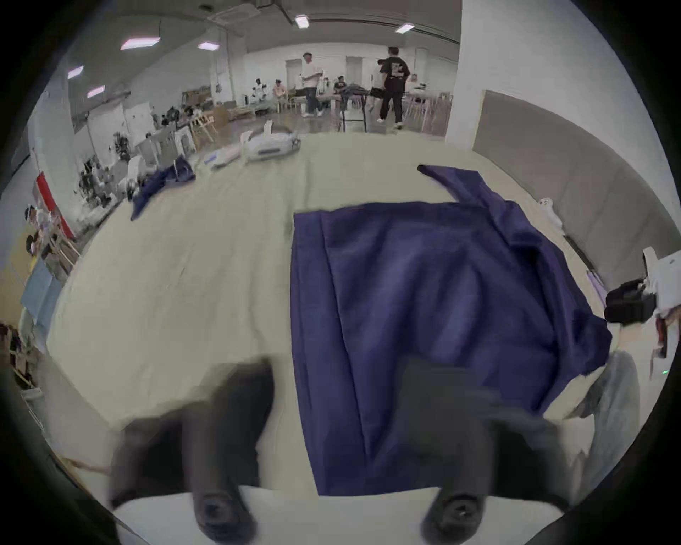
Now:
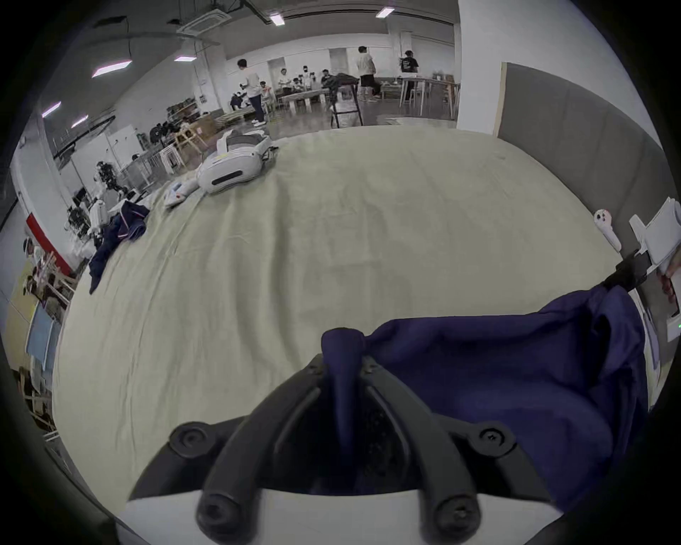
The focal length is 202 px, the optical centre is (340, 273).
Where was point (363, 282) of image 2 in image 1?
[349, 199]
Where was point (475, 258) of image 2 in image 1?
[410, 198]
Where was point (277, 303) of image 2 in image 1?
[306, 203]
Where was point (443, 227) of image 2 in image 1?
[396, 186]
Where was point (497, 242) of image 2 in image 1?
[428, 195]
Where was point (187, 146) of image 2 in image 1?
[200, 131]
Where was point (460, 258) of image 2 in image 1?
[401, 197]
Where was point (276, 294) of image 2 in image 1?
[305, 201]
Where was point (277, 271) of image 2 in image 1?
[306, 194]
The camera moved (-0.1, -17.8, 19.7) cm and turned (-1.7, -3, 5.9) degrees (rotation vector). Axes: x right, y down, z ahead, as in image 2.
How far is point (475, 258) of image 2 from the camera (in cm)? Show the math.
Same point in image 1: (410, 198)
Lens distortion: too large to triangulate
Depth by eye ≈ 20.6 cm
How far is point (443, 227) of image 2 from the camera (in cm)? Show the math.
Same point in image 1: (396, 186)
Lens distortion: too large to triangulate
Depth by eye ≈ 24.0 cm
